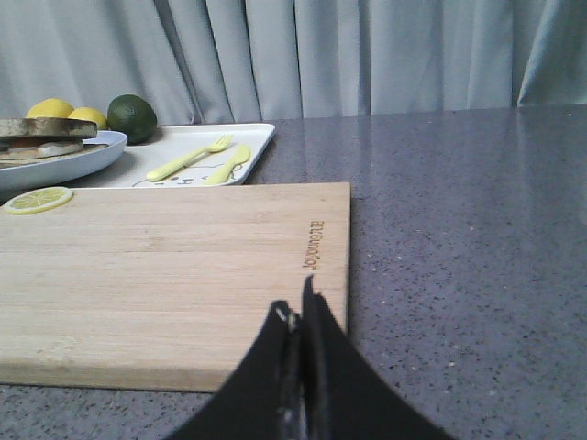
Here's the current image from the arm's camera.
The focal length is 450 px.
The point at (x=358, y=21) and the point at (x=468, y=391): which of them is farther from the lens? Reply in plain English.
From the camera's viewpoint, the farther of the point at (x=358, y=21) and the point at (x=468, y=391) is the point at (x=358, y=21).
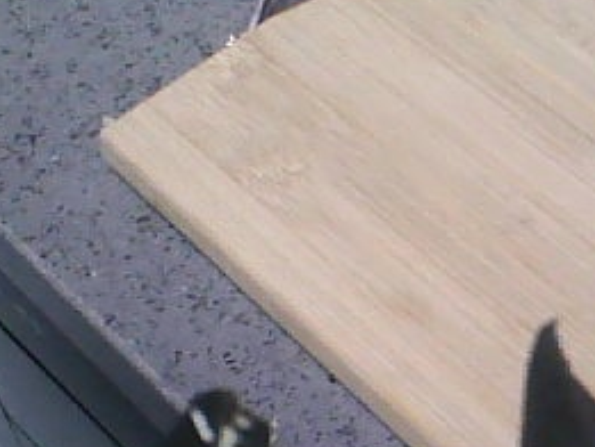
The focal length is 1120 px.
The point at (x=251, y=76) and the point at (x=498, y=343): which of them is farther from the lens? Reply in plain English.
From the camera's viewpoint, the farther of the point at (x=251, y=76) and the point at (x=498, y=343) is the point at (x=251, y=76).
